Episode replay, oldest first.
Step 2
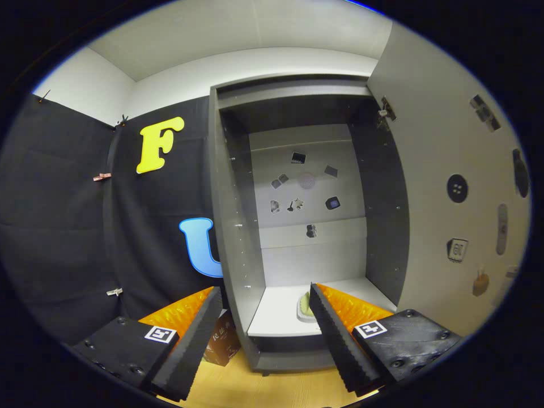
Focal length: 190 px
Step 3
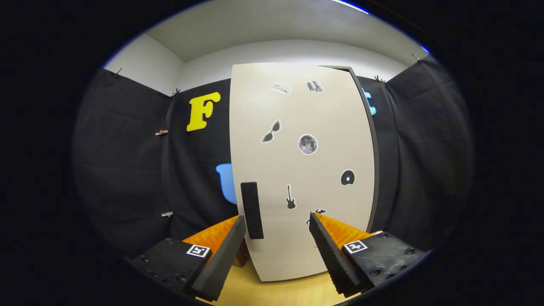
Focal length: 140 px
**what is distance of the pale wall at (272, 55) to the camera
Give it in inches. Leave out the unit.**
32.0

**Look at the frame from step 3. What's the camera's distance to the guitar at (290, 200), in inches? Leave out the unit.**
9.7

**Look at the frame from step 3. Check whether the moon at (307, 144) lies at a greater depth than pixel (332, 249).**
yes

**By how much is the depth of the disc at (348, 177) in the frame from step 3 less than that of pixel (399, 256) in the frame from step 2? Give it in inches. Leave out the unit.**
2.5

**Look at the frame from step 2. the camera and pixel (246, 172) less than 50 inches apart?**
yes

